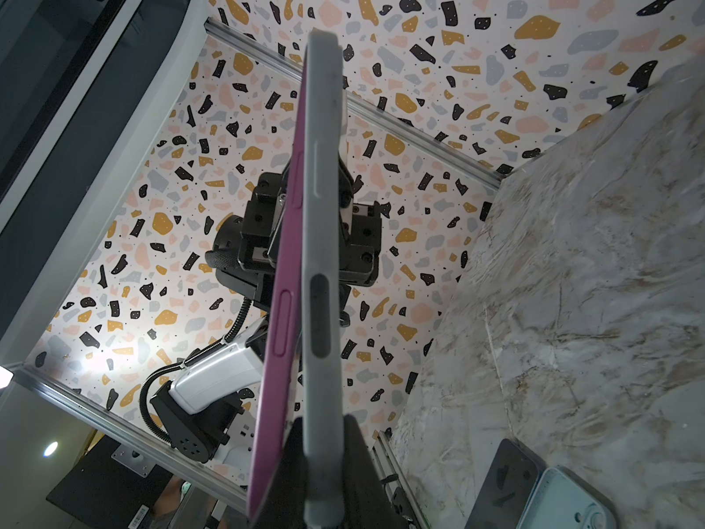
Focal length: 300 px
Which is nearer to the camera, would you say: pixel 459,163 or pixel 307,416?
=> Pixel 307,416
which is deeper pixel 514,71 or pixel 193,300
=> Pixel 193,300
How far apart, point to point, are pixel 210,205 and pixel 307,416?
=> Approx. 0.879 m
